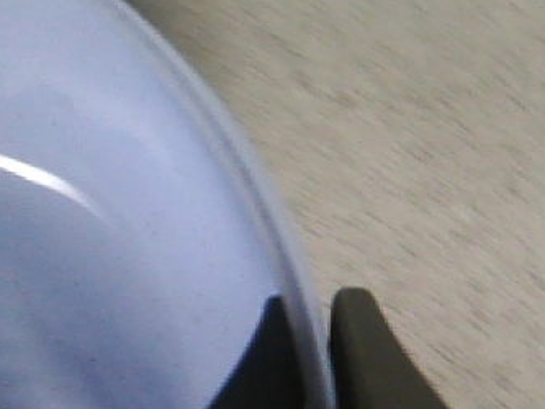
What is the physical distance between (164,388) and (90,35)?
21.4 cm

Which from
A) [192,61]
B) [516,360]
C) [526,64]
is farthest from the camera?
[192,61]

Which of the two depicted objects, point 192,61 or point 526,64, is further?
point 192,61

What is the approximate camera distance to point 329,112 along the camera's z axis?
325mm

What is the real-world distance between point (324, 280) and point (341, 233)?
0.76 inches

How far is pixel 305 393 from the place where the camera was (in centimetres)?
9.4

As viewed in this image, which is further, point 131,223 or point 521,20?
point 521,20

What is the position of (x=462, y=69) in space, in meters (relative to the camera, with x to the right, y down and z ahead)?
(0.077, -0.055, 0.319)

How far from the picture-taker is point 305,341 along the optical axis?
0.329 ft

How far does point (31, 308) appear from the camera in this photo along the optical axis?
15.9cm

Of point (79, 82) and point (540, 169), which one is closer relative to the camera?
point (79, 82)

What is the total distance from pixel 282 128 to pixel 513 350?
12.4cm

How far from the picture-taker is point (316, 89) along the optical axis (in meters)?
0.328

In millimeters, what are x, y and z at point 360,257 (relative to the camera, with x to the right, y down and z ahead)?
(34, 20, 310)

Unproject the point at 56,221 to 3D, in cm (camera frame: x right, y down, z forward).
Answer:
(-4.1, 0.3, 15.6)

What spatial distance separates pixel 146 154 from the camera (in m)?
0.151

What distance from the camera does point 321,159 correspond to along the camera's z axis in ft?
1.054

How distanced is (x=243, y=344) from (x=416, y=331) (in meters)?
0.165

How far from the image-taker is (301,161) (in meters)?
0.323

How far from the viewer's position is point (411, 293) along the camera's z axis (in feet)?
0.995

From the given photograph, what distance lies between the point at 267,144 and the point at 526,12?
0.120 metres

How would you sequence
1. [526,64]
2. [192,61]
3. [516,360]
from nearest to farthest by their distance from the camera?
[516,360] → [526,64] → [192,61]
